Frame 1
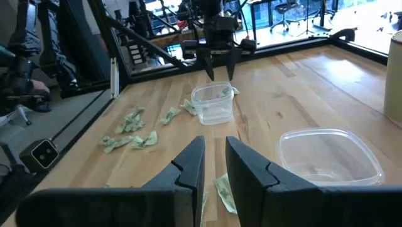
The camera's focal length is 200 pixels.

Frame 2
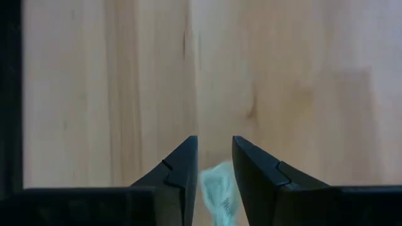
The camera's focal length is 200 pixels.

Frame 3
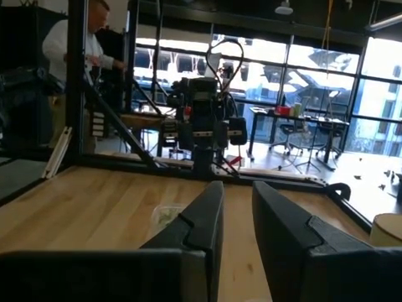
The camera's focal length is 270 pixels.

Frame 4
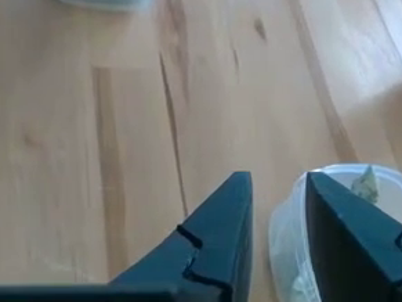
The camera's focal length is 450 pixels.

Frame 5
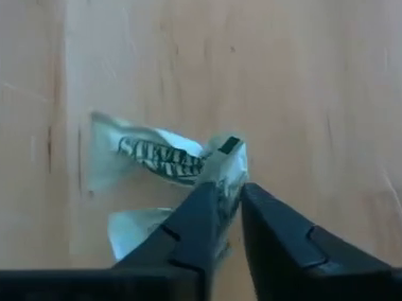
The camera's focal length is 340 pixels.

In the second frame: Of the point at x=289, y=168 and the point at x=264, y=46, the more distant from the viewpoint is the point at x=264, y=46.
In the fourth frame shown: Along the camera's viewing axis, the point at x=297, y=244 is 23 centimetres out.
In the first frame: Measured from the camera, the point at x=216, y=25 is 46 centimetres away.
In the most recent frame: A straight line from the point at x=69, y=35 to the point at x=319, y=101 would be 10 centimetres long.
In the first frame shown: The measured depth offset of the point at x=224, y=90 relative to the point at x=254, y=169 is 35 centimetres.
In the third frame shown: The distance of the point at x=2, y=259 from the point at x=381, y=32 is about 545 centimetres.
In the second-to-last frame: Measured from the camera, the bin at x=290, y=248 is 24 centimetres away.
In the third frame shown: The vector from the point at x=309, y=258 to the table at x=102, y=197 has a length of 60 centimetres.
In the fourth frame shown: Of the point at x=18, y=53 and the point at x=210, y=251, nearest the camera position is the point at x=210, y=251.
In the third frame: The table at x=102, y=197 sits 60 centimetres from the camera.
